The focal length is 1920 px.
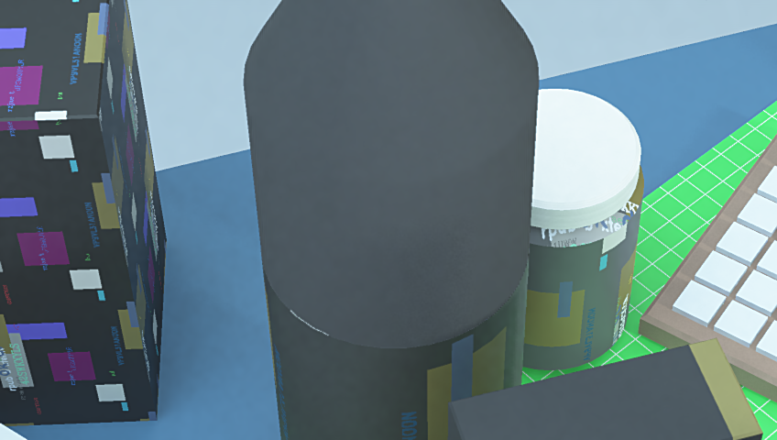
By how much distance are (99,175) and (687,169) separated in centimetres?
30.4

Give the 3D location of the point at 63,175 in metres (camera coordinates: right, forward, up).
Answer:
(-0.112, 0.658, 0.015)

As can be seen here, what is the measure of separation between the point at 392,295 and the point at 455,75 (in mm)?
80

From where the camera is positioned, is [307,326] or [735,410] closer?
[735,410]

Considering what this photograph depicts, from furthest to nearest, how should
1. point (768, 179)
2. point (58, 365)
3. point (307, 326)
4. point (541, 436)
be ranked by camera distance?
point (768, 179) → point (58, 365) → point (307, 326) → point (541, 436)

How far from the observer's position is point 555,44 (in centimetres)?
199.7

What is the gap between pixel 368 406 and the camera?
0.626 m

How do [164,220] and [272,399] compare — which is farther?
[164,220]

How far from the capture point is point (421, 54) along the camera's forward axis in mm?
529

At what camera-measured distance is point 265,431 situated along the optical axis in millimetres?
768

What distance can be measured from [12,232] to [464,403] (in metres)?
0.197

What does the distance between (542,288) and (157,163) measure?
3.934 feet

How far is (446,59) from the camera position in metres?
0.532

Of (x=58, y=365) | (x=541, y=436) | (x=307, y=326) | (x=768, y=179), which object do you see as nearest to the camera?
(x=541, y=436)

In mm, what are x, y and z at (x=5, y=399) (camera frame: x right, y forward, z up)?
(-151, 757, -71)

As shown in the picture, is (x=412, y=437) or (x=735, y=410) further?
(x=412, y=437)

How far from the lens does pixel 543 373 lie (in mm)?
783

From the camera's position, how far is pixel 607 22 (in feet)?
6.618

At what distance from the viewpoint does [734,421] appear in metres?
0.566

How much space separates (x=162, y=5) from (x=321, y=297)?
1494mm

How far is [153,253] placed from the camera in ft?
2.562

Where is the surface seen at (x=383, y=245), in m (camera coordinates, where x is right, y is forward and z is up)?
(-0.001, 0.562, -0.007)

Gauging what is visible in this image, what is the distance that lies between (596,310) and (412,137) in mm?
237
